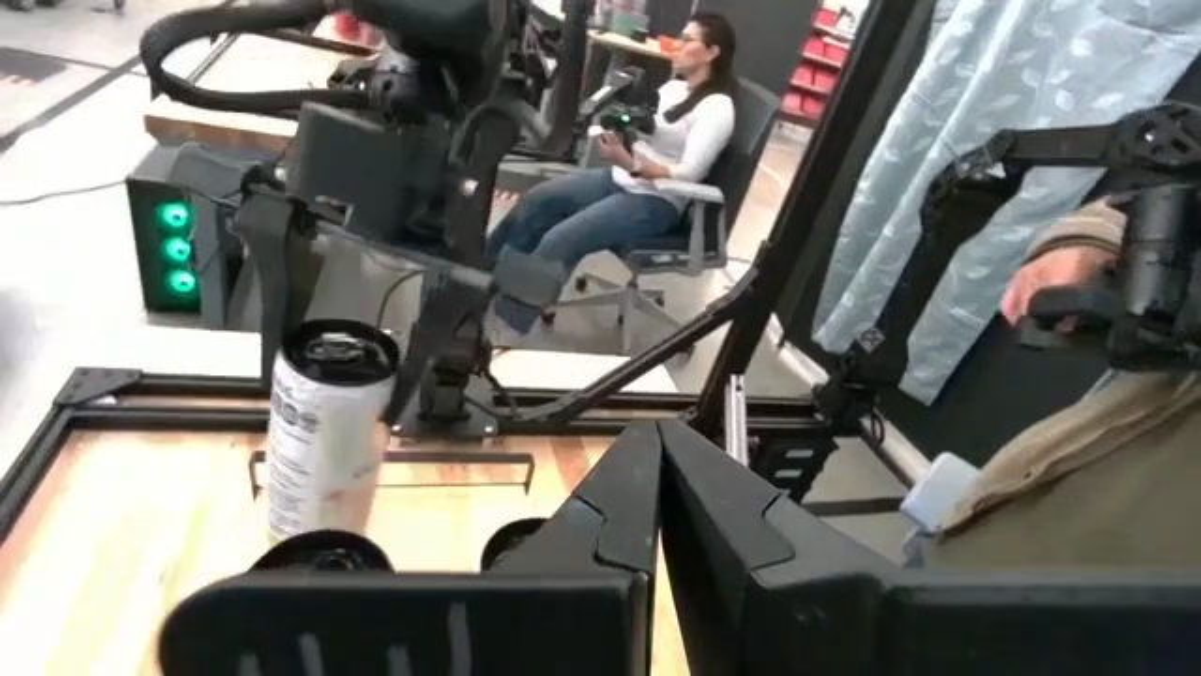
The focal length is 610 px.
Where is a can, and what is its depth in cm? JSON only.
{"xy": [340, 355], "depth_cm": 28.8}
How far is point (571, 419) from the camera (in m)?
0.783
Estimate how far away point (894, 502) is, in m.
2.132
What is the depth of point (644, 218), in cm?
221.9
